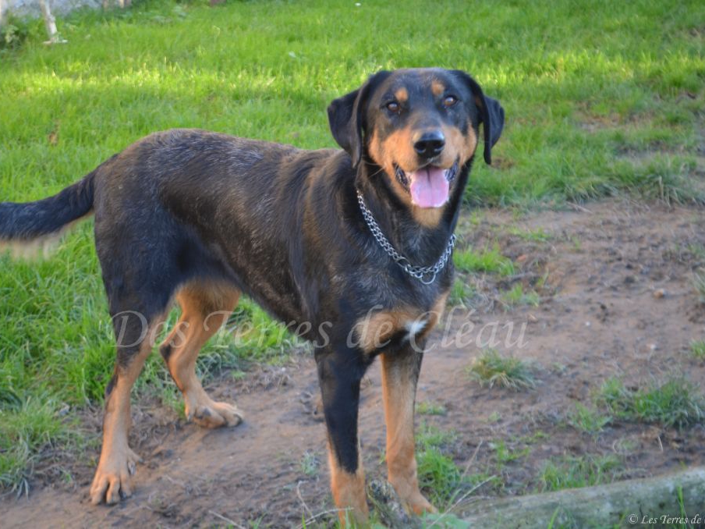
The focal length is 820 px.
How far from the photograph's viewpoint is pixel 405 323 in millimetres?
3154

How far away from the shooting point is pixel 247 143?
151 inches

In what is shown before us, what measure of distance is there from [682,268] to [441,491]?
2.69m

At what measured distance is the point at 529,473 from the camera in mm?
3568

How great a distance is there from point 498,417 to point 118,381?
1.81 meters

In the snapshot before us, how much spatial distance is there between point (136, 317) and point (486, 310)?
7.27 feet

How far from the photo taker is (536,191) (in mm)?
6326

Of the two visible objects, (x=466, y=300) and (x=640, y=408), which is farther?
(x=466, y=300)

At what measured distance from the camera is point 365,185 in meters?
3.26

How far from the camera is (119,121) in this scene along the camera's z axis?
6629 millimetres

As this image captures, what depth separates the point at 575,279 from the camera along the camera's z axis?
17.3ft

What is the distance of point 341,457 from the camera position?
125 inches

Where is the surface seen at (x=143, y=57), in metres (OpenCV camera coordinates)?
(-2.17, -2.15, 8.46)

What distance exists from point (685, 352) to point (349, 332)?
2233 mm

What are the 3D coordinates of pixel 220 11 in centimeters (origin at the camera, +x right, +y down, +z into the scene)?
(-181, -346, 1116)

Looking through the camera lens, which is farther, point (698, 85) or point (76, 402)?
point (698, 85)

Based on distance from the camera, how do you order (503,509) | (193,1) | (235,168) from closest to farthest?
1. (503,509)
2. (235,168)
3. (193,1)

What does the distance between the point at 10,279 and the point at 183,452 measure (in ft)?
5.13

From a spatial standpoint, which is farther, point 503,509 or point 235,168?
point 235,168

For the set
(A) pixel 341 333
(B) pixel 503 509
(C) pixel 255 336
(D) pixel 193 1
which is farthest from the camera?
(D) pixel 193 1

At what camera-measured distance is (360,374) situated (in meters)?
3.19

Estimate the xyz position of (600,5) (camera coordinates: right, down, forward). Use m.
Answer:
(3.28, -3.41, 10.86)

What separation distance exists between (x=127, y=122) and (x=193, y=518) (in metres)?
4.05
